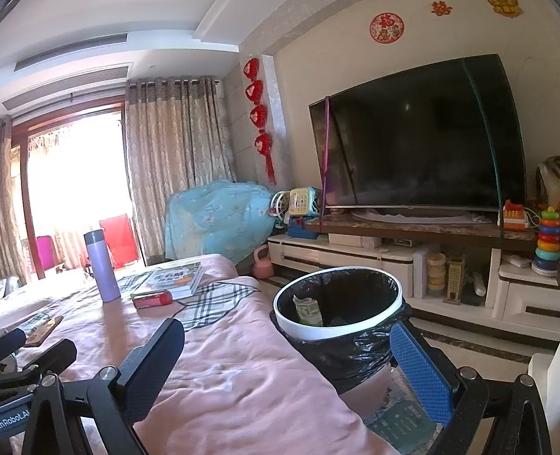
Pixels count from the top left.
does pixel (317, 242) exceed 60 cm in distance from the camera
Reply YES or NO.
YES
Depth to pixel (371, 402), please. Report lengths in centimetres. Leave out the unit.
28.0
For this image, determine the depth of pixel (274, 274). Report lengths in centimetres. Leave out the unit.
173.2
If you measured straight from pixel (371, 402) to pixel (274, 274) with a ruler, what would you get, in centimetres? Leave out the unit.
146.5
